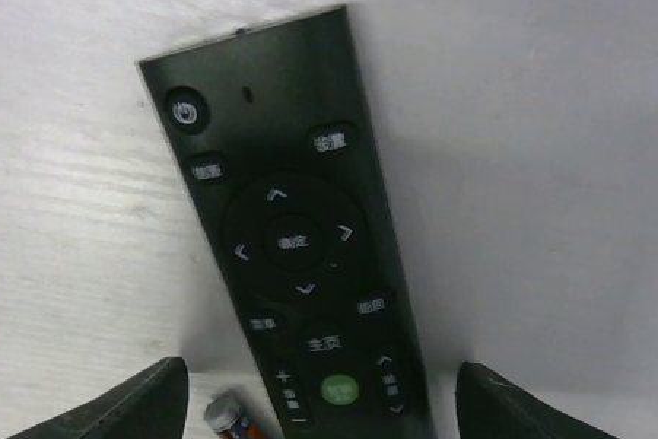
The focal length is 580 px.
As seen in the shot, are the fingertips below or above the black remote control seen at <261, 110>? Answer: below
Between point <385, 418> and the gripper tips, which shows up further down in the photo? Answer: point <385, 418>
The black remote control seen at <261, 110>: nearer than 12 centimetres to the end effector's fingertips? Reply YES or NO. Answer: YES
